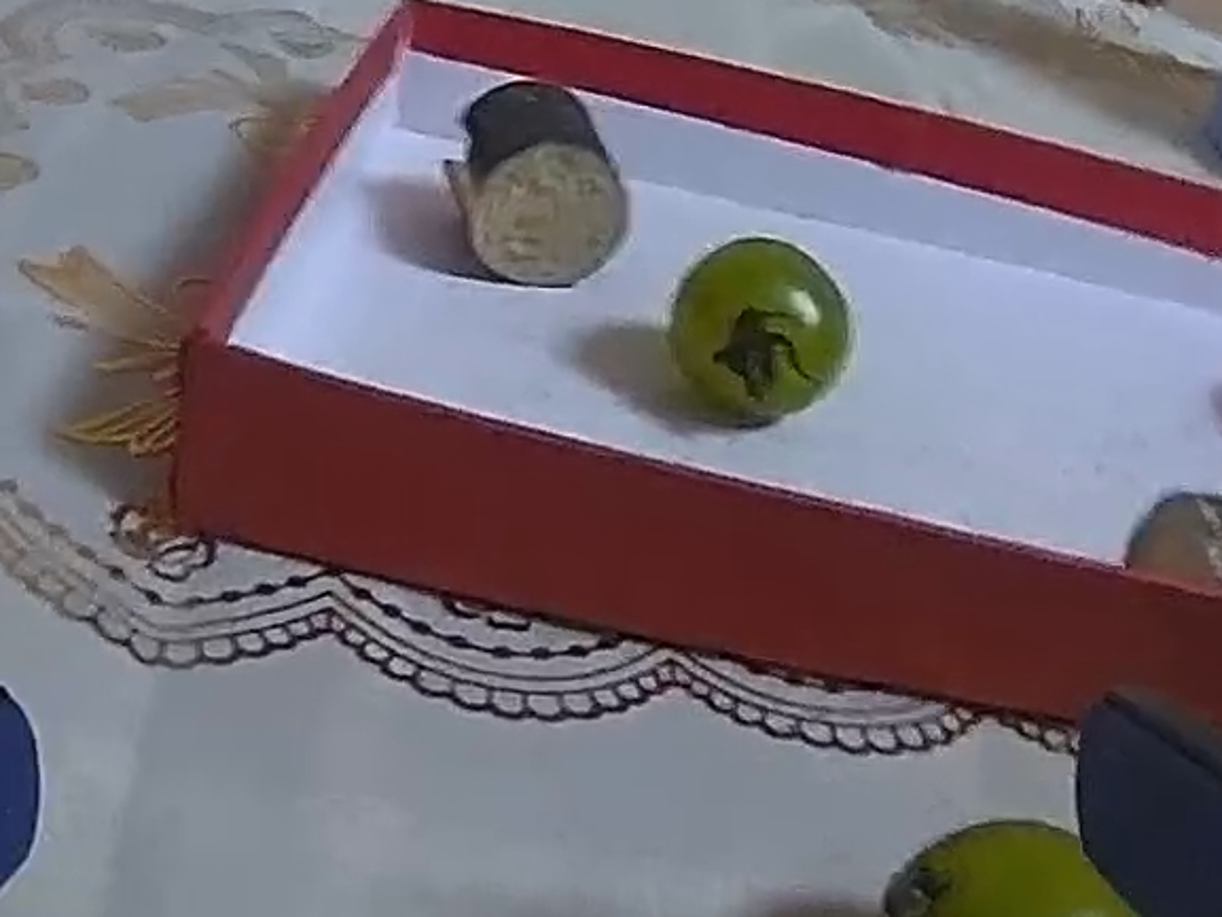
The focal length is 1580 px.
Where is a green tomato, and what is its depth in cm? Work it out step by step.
Pixel: (765, 329)
Opposite edges: (693, 265), (820, 393)
Span in the image = √((820 − 693)² + (393 − 265)²) = 180 px
True span ≈ 3.3 cm
Distance from the camera = focal length × true span / span in the image = 1580 × 3.3 / 180 = 29.0 cm
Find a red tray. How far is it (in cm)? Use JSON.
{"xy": [1083, 339], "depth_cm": 36.9}
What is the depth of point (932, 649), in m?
0.233
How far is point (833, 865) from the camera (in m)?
0.205
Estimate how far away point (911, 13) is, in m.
0.623
